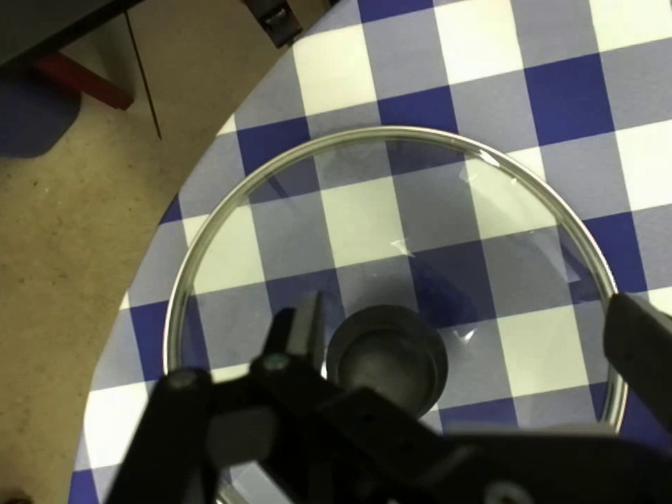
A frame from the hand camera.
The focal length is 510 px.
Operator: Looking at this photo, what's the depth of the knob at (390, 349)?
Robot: Maybe 23.3 cm.
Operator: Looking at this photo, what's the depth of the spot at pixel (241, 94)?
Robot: Maybe 99.9 cm.
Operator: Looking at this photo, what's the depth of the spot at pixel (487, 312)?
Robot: Maybe 27.8 cm.
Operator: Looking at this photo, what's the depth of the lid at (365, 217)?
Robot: Maybe 28.5 cm.
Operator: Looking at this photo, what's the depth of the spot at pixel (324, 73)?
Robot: Maybe 28.8 cm.
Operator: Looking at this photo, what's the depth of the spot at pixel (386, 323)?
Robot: Maybe 24.1 cm.
